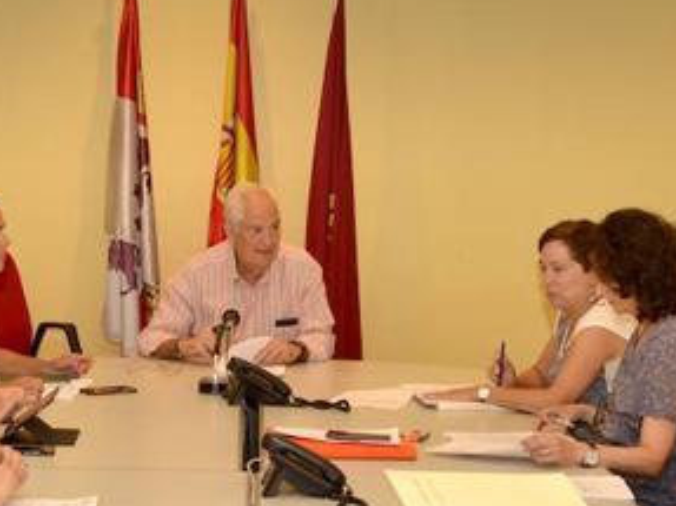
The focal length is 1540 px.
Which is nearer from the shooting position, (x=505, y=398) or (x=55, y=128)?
(x=505, y=398)

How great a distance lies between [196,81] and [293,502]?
12.0 ft

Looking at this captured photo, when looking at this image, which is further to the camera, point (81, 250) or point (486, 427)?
point (81, 250)

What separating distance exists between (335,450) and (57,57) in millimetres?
3309

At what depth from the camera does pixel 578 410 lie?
4427 millimetres

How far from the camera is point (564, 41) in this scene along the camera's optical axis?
22.2ft

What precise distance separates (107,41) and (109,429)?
2.88 m

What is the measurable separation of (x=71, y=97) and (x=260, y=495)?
3.63 metres

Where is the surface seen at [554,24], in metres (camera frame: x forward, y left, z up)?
(6.76, -0.94, 0.99)

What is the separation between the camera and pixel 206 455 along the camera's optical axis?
382 cm

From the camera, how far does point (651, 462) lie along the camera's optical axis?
3834 mm

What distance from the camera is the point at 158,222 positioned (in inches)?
265

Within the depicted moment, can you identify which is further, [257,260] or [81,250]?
[81,250]

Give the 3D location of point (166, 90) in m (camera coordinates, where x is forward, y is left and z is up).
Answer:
(6.69, 0.75, 0.71)

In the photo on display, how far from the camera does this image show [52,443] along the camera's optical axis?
3.91 metres

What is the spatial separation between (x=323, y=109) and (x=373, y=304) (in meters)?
0.90

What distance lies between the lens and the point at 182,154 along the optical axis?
6.73 metres

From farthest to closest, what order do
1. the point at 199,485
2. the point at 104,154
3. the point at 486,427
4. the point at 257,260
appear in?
1. the point at 104,154
2. the point at 257,260
3. the point at 486,427
4. the point at 199,485

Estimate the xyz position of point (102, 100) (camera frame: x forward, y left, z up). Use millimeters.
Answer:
(6656, 1020, 663)

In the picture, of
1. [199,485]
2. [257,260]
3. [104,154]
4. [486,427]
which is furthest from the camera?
[104,154]

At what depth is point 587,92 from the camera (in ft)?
22.3

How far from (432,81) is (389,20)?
0.32 m

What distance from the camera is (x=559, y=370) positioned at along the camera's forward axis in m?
4.95
